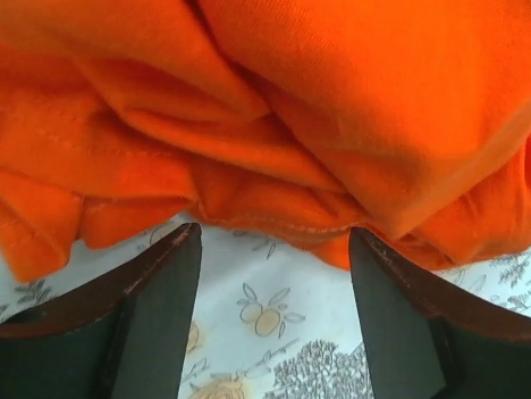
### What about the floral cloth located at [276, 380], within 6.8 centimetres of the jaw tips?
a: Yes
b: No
b

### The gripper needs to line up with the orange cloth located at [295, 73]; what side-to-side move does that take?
right by 0.5 centimetres

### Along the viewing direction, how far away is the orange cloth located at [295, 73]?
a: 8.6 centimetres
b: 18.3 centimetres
a

